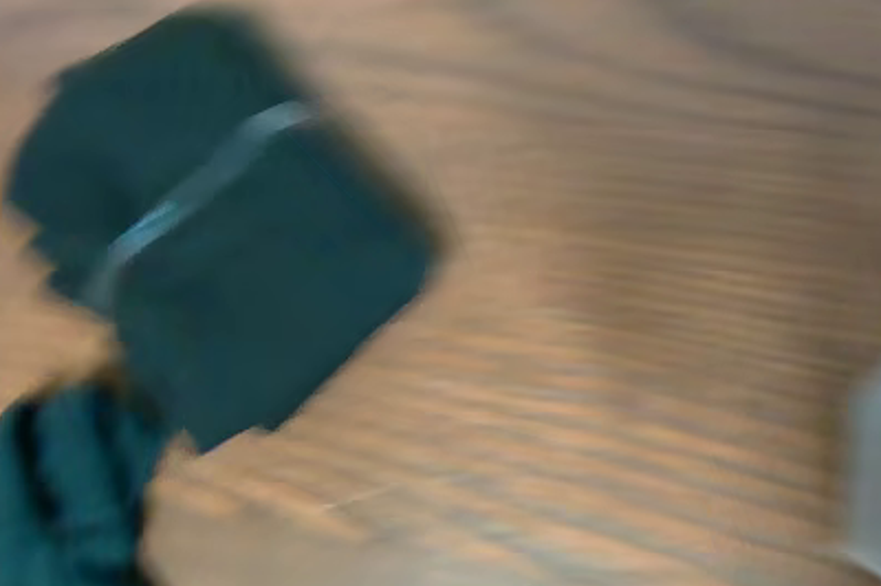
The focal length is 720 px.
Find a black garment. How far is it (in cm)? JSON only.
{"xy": [256, 294], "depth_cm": 28.6}
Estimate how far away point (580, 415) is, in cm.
28.9
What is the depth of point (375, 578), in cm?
29.7
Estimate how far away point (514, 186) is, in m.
0.31
